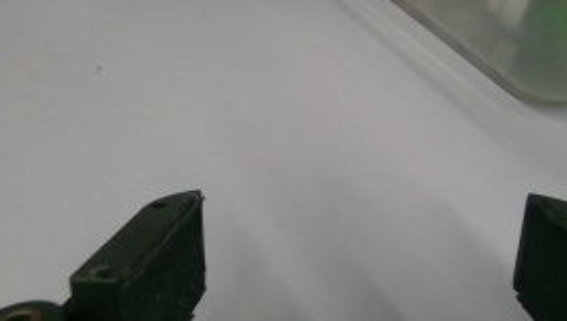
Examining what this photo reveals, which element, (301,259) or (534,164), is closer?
(301,259)

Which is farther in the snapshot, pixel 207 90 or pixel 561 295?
pixel 207 90

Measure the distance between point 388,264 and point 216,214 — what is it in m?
0.057

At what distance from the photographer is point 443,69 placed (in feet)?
0.655

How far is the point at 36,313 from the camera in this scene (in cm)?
6.4

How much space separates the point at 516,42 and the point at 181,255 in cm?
15.9

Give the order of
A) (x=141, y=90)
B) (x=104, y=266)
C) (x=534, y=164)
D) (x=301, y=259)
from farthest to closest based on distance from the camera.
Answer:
(x=141, y=90) → (x=534, y=164) → (x=301, y=259) → (x=104, y=266)

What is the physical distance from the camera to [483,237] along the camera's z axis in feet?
0.468

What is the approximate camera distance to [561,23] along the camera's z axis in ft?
0.510

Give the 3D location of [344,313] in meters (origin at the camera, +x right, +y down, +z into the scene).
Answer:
(0.017, 0.044, 0.125)

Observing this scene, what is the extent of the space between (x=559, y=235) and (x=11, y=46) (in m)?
0.215

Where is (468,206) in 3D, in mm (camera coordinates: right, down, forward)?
(64, 16, 151)

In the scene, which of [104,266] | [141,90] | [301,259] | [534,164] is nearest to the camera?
[104,266]

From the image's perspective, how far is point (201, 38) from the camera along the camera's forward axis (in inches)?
8.18

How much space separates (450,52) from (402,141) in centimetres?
6.6

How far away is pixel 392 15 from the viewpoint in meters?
0.226

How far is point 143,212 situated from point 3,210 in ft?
0.288

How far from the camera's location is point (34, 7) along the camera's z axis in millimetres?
220

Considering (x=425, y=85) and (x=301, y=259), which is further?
(x=425, y=85)

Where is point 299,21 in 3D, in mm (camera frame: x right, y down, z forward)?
(8, -66, 219)

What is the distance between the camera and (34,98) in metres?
0.180

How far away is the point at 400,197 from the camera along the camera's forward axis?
6.00 inches

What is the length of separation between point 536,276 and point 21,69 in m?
0.198
